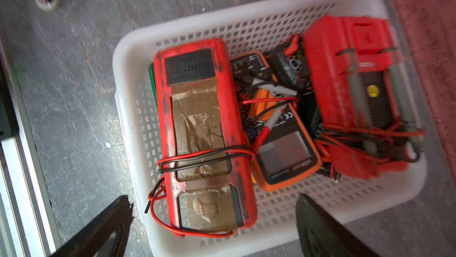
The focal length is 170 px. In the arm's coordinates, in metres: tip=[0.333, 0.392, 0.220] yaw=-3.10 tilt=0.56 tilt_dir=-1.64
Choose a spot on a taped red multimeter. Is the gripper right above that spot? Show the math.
Taped red multimeter: pixel (202, 131)
Where the gripper would land: (207, 173)
Offset right in the picture ≈ -0.005 m
Offset up in the picture ≈ 0.036 m
Picture right, in the arm's axes = (cos(yaw), sin(yaw)) = (cos(-3.10), sin(-3.10)) = (-0.999, -0.042)
Picture up, in the arm's axes = (-sin(yaw), cos(yaw)) = (0.042, -0.999)
Move = offset right × picture right + offset up × picture up = -0.005 × (-0.999, -0.042) + 0.036 × (0.042, -0.999) = (0.007, -0.036) m
Goal = tip + move = (0.333, 0.392) + (0.007, -0.036) = (0.340, 0.356) m
Distance to move = √(0.007² + (-0.036)²) = 0.037 m
Lined up (within 0.02 m)? 0.037 ≥ 0.02, so no
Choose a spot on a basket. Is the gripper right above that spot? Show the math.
Basket: pixel (261, 11)
Where the gripper would land: (207, 173)
Offset right in the picture ≈ 0.065 m
Offset up in the picture ≈ 0.171 m
Picture right, in the arm's axes = (cos(yaw), sin(yaw)) = (cos(-3.10), sin(-3.10)) = (-0.999, -0.042)
Picture up, in the arm's axes = (-sin(yaw), cos(yaw)) = (0.042, -0.999)
Move = offset right × picture right + offset up × picture up = 0.065 × (-0.999, -0.042) + 0.171 × (0.042, -0.999) = (-0.058, -0.174) m
Goal = tip + move = (0.333, 0.392) + (-0.058, -0.174) = (0.275, 0.218) m
Distance to move = √((-0.058)² + (-0.174)²) = 0.183 m
Lined up (within 0.02 m)? 0.183 ≥ 0.02, so no
